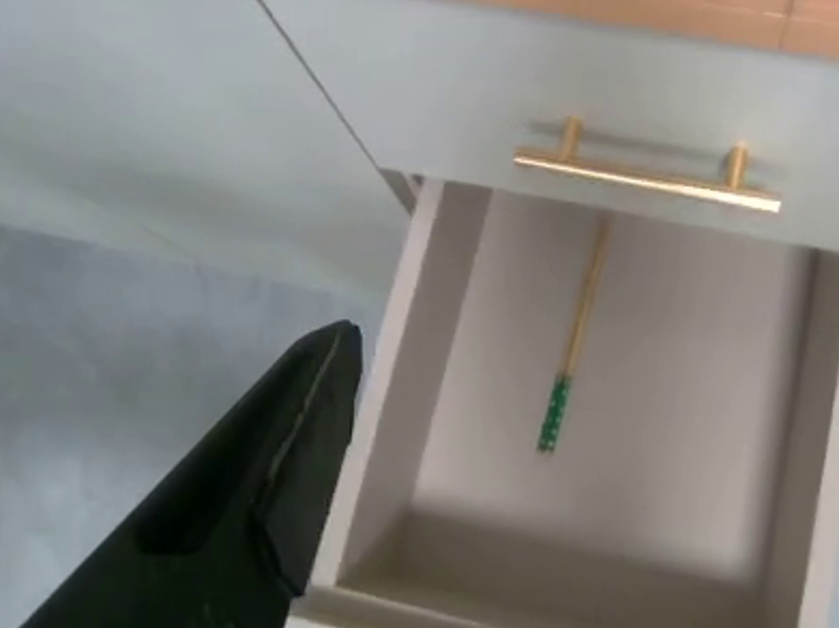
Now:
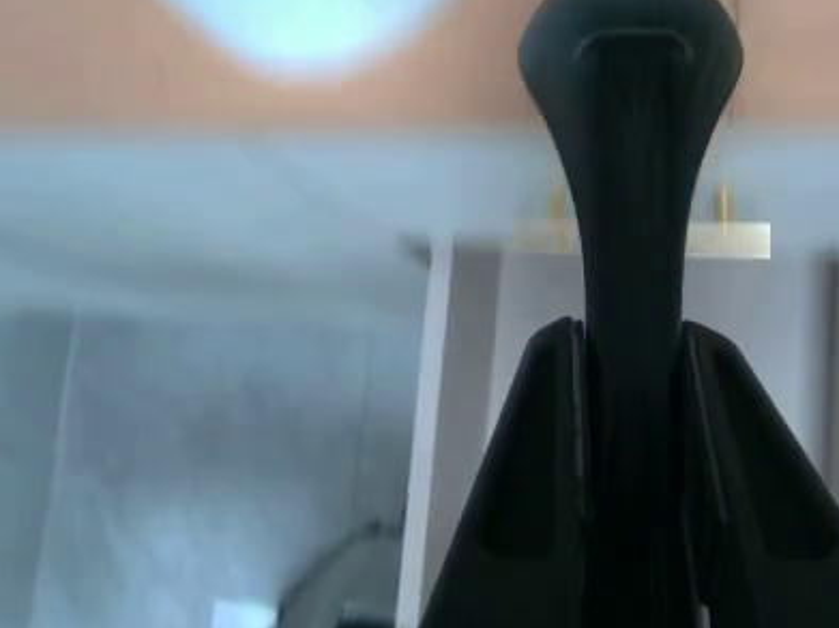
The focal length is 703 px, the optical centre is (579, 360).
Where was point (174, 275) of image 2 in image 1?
[130, 181]
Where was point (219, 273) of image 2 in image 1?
[181, 185]
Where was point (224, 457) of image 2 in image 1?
[139, 407]
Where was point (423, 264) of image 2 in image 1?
[405, 205]
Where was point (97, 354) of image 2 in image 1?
[18, 277]
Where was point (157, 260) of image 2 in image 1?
[116, 156]
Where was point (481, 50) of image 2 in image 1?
out of view
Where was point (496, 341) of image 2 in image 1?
[464, 305]
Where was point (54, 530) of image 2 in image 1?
out of view
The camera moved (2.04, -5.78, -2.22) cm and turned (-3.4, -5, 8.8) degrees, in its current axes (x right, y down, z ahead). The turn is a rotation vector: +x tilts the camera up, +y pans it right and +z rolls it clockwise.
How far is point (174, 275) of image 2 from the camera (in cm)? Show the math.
Match in image 1: (130, 181)
Lens distortion: small
With the camera's turn undone = (130, 181) rotated by (3.4, 5, -8.8) degrees = (183, 211)
Disparity in y = 211 - 275 = -64 px
Pixels from centre = 211 - 360 = -149 px
Depth = (focal length × move down - pixels from centre × move ahead) / disparity = (703 × (-5.78) - (-149) × (-2.22)) / (-64) = (-4063.34 - 330.78) / (-64) = -4394.12 / (-64) = 68.7 cm
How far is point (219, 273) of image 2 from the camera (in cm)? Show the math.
Match in image 1: (181, 185)
Lens distortion: small
With the camera's turn undone = (181, 185) rotated by (3.4, 5, -8.8) degrees = (229, 206)
Disparity in y = 206 - 273 = -67 px
Pixels from centre = 206 - 360 = -154 px
Depth = (focal length × move down - pixels from centre × move ahead) / disparity = (703 × (-5.78) - (-154) × (-2.22)) / (-67) = (-4063.34 - 341.88) / (-67) = -4405.22 / (-67) = 65.7 cm
